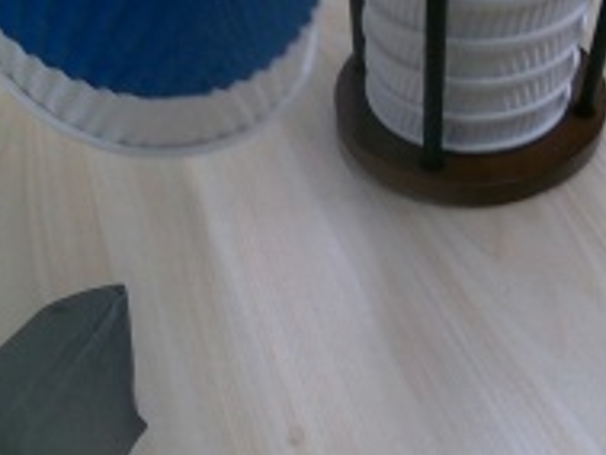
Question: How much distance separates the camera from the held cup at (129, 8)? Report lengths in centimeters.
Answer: 9.8 cm.

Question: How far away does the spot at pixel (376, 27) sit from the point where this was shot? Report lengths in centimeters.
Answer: 24.3 cm.

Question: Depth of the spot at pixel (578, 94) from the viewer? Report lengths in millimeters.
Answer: 261 mm.

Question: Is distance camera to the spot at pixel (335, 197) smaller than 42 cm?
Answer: Yes.

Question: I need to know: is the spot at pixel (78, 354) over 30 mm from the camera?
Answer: Yes.

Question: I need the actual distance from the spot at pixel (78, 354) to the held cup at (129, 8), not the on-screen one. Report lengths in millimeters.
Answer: 48 mm.

